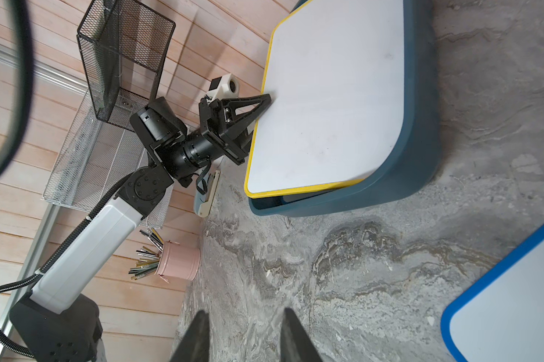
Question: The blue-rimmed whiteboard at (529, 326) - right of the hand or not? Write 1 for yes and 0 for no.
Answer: 1

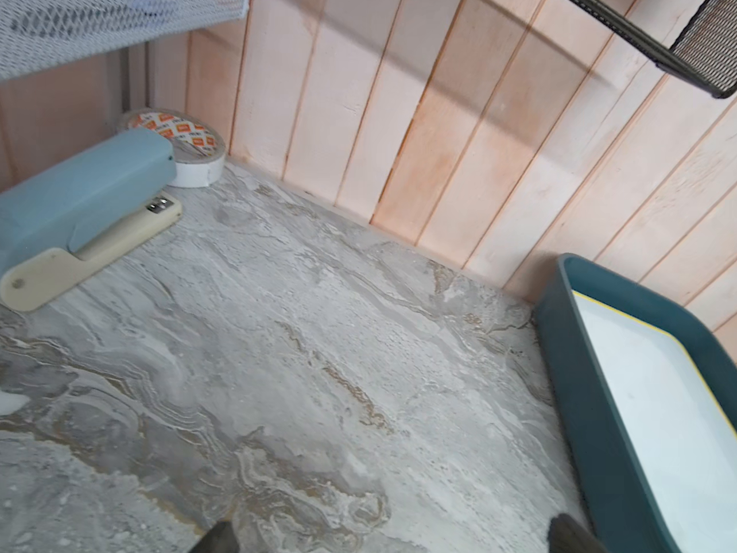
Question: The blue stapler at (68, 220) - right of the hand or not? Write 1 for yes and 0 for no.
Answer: 0

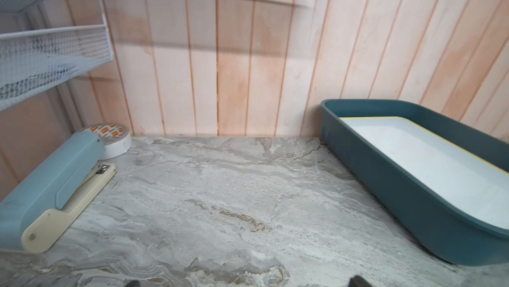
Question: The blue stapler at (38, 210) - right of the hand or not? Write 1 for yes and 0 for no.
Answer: 0

